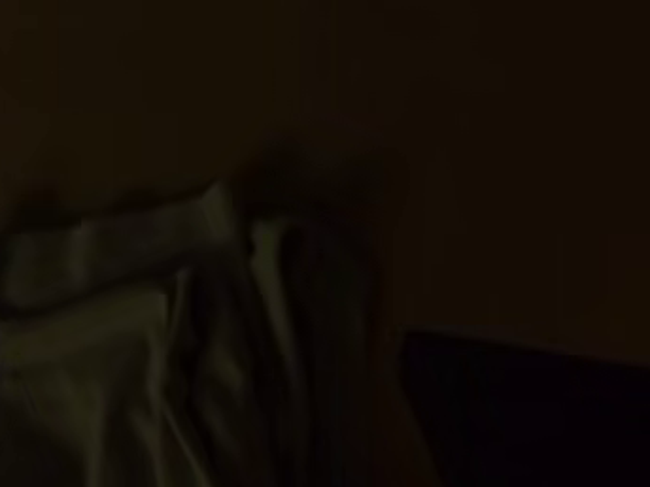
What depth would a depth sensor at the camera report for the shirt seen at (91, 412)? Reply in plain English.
Looks like 30.3 cm.

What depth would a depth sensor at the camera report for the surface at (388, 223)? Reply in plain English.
Looks like 30.2 cm.

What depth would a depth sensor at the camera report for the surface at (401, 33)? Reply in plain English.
Looks like 30.9 cm.

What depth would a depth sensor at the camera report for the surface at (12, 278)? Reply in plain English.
Looks like 31.5 cm.

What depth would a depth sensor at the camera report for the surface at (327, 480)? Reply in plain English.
Looks like 29.0 cm.

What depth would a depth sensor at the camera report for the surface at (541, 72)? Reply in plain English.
Looks like 29.9 cm.

